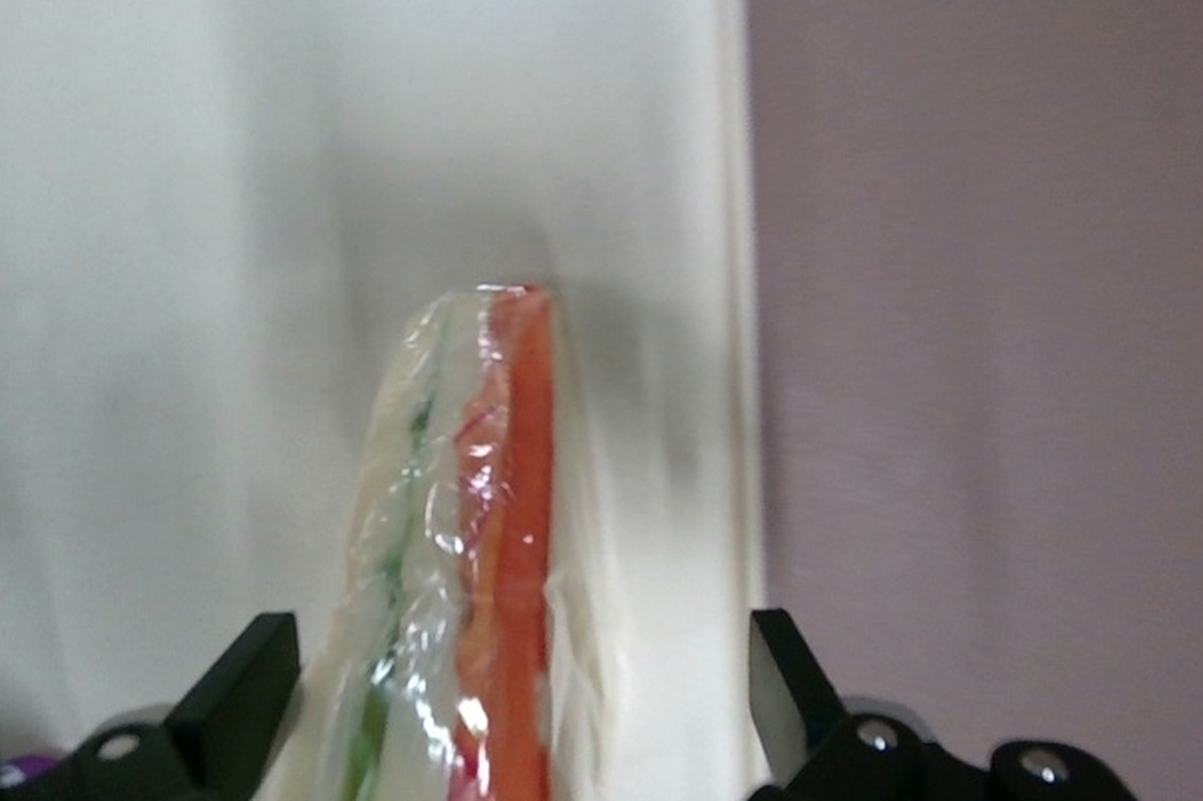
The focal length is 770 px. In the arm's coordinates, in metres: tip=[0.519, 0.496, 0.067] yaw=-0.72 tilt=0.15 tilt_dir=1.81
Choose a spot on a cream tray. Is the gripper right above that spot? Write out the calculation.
Cream tray: at (132, 175)
Spot straight below the gripper: (531, 617)
Error right in the image ≈ -0.139 m
Error up in the image ≈ 0.108 m
Image right, in the arm's axes = (cos(yaw), sin(yaw)) = (cos(-0.72), sin(-0.72)) = (0.752, -0.659)
Image up, in the arm's axes = (-sin(yaw), cos(yaw)) = (0.659, 0.752)
Move = error right × image right + error up × image up = -0.139 × (0.752, -0.659) + 0.108 × (0.659, 0.752) = (-0.033, 0.173) m
Goal = tip + move = (0.519, 0.496) + (-0.033, 0.173) = (0.486, 0.669) m
Distance to move = √((-0.033)² + 0.173²) = 0.176 m
Lined up (within 0.02 m)? 0.176 ≥ 0.02, so no
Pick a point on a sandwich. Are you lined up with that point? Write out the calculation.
Sandwich: at (482, 551)
Spot straight below the gripper: (531, 617)
Error right in the image ≈ -0.007 m
Error up in the image ≈ 0.017 m
Image right, in the arm's axes = (cos(yaw), sin(yaw)) = (cos(-0.72), sin(-0.72)) = (0.752, -0.659)
Image up, in the arm's axes = (-sin(yaw), cos(yaw)) = (0.659, 0.752)
Move = error right × image right + error up × image up = -0.007 × (0.752, -0.659) + 0.017 × (0.659, 0.752) = (0.006, 0.017) m
Goal = tip + move = (0.519, 0.496) + (0.006, 0.017) = (0.525, 0.513) m
Distance to move = √(0.006² + 0.017²) = 0.018 m
Lined up (within 0.02 m)? 0.018 < 0.02, so yes
